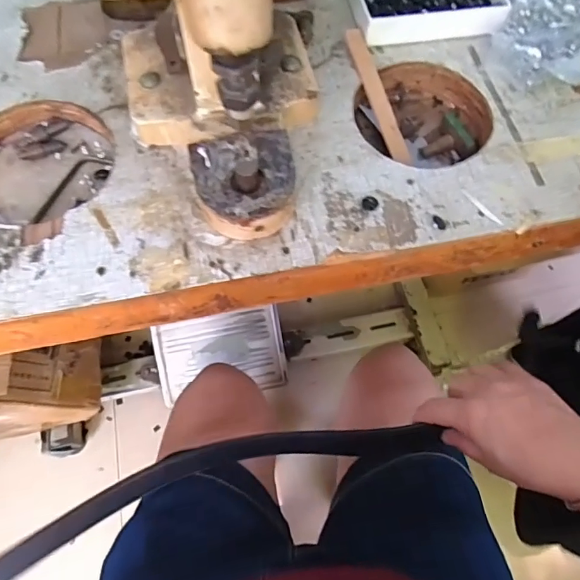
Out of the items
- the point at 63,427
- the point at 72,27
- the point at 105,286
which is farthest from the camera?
the point at 63,427

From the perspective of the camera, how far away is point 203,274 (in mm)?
318

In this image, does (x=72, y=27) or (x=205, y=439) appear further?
(x=205, y=439)

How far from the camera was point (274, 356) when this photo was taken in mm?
987

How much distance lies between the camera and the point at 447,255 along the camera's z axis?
1.137 feet

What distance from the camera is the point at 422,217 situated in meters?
0.343

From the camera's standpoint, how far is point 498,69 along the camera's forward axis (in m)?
0.400

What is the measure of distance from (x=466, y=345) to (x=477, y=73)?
0.766 metres

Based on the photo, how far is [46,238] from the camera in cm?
32.4

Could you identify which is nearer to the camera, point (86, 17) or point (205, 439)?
point (86, 17)

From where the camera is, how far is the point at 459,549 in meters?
0.422

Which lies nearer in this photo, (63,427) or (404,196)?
(404,196)

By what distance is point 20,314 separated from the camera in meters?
0.302

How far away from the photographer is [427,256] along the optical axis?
34.3 cm

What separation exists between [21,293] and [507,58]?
421 millimetres

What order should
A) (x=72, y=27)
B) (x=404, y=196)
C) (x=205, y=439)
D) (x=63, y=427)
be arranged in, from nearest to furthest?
(x=404, y=196) → (x=72, y=27) → (x=205, y=439) → (x=63, y=427)

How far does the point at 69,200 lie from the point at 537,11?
0.435m

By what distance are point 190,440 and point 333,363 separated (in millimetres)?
520

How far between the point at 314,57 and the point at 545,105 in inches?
7.97

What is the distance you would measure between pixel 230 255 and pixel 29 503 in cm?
93.2

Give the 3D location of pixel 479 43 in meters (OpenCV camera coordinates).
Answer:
(0.170, -0.221, 0.412)

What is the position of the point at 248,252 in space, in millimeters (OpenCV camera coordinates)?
(-29, -26, 327)

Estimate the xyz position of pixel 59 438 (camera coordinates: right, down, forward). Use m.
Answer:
(-0.444, 0.285, 0.919)
